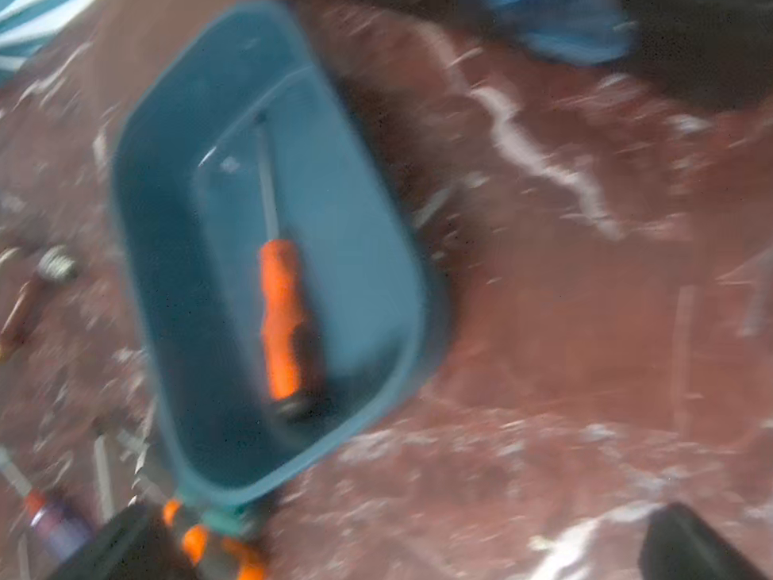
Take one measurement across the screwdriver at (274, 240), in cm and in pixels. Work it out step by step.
True size ≈ 19.6 cm
Opposite edges: (258, 118), (298, 417)
Size in pixels = √((298 − 258)² + (417 − 118)²) = 302 px
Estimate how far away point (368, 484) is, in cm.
29.4
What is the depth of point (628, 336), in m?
0.247
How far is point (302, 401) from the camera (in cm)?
30.1
